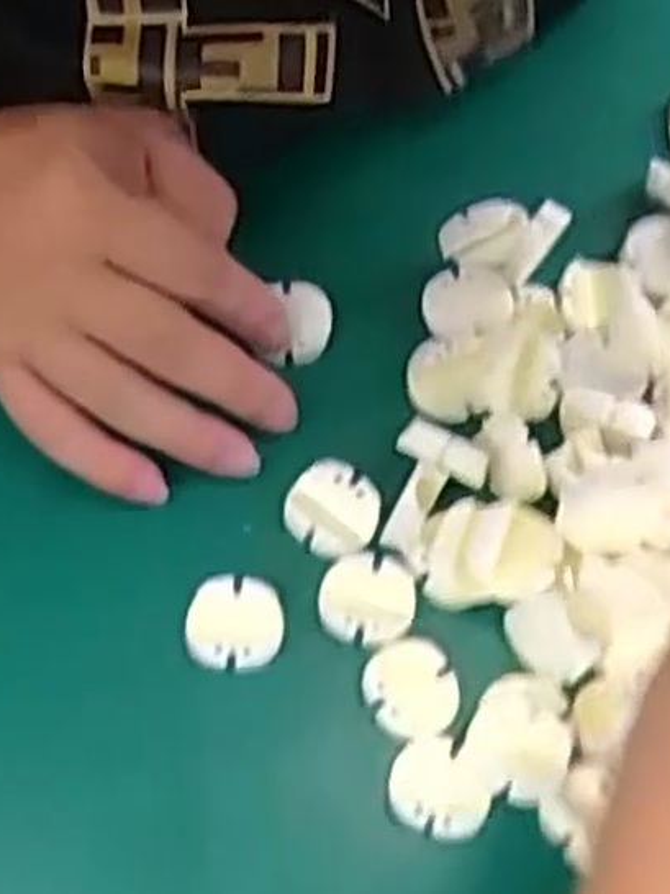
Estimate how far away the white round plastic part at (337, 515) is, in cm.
37.3
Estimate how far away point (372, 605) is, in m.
0.361
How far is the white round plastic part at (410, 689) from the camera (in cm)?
35.1
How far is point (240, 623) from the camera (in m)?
0.356
